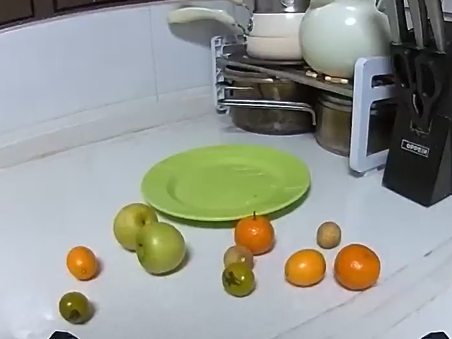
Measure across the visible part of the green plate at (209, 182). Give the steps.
True size: about 21.8 cm
Edge pixels: (142, 192), (308, 173)
Apparent size = sqrt((308 - 142)^2 + (192 - 173)^2) = 167 px
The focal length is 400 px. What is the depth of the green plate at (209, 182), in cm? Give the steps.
Distance = focal length * true size / apparent size = 400 * 21.8 / 167 = 52.2 cm
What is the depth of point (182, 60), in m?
0.765
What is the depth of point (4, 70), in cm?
58.4
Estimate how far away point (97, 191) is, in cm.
54.1
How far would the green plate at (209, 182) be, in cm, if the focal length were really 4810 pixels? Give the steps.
Distance = focal length * true size / apparent size = 4810 * 21.8 / 167 = 627.9 cm
